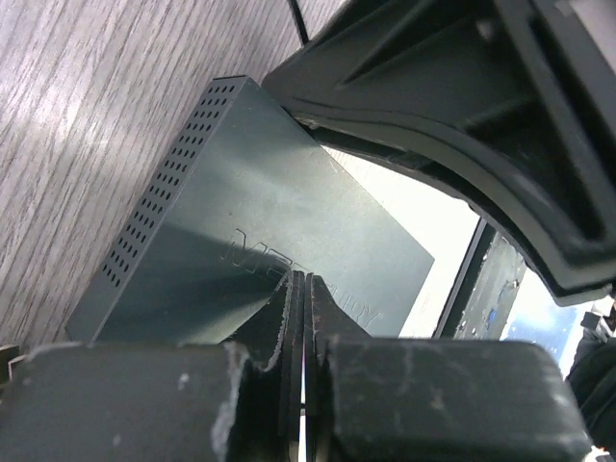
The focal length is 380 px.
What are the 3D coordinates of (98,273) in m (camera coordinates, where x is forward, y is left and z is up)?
(0.123, 0.069, -0.013)

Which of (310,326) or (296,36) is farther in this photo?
(296,36)

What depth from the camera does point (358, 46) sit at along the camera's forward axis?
0.119m

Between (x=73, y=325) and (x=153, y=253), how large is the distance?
3.7 cm

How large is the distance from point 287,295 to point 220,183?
4.2cm

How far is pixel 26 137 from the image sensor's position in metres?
0.105

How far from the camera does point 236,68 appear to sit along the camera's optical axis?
141 millimetres

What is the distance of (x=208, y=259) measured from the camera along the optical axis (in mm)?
124

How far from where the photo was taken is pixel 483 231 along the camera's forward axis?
0.346 meters

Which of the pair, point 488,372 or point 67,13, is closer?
point 488,372

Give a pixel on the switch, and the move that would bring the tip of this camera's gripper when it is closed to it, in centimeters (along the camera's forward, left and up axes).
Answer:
[221,221], offset (-2.5, 2.5, 2.2)

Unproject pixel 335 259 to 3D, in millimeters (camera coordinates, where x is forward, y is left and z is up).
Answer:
(167, -12, -12)

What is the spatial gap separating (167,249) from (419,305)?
0.213 m

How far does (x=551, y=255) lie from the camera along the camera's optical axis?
0.072 metres

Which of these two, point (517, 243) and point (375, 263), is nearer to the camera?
point (517, 243)

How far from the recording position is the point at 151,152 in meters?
0.128

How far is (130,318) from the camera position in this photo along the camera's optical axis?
0.111m

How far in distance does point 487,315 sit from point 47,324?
0.365 m
